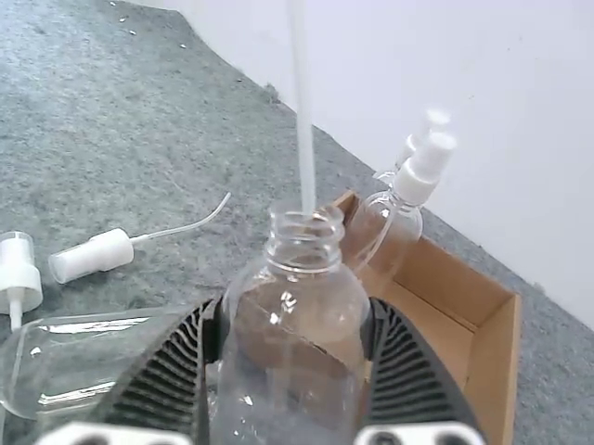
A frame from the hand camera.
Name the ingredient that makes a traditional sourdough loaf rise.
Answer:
A sourdough starter
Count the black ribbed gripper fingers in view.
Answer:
Two
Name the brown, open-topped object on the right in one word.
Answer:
Box
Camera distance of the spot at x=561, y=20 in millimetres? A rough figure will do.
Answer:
362 millimetres from the camera.
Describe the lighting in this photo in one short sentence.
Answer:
The scene is brightly lit, with the pale background looking washed out.
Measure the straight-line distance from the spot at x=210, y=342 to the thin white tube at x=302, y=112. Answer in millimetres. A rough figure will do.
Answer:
Around 466 millimetres.
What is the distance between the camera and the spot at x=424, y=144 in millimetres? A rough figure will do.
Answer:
It's roughly 221 millimetres from the lens.
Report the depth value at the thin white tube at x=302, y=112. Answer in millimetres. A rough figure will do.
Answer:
The thin white tube at x=302, y=112 sits about 544 millimetres away.
